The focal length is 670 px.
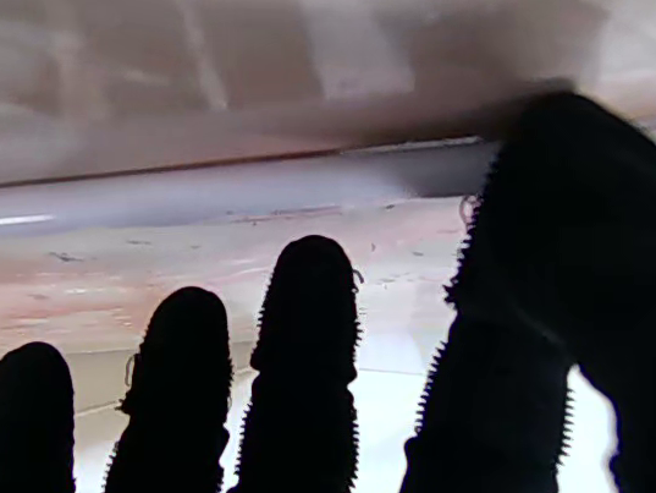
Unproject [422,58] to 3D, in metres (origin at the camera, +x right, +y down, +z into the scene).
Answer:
(0.010, -0.021, 0.076)

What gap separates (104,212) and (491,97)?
0.06 metres

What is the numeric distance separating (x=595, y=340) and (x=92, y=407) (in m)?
0.40

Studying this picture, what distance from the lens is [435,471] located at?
0.368 feet

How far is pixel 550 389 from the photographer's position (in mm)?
122

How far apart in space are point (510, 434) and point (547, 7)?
0.238 ft

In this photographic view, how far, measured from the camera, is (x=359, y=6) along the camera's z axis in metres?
0.06

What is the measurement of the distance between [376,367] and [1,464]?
1.491 feet

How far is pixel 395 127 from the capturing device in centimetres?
9.7

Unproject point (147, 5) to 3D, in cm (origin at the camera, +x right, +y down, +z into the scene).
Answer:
(-1.6, -2.1, 5.7)

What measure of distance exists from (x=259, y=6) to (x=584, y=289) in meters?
0.04

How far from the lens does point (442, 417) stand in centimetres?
12.0

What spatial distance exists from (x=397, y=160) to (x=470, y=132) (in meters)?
0.01

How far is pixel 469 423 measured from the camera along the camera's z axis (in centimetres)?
11.6

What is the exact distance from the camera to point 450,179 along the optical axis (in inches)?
4.26

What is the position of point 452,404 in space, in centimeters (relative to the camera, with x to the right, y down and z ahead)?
(2.2, 2.8, 12.1)

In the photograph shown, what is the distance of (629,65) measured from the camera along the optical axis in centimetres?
8.7

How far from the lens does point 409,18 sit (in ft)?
0.22
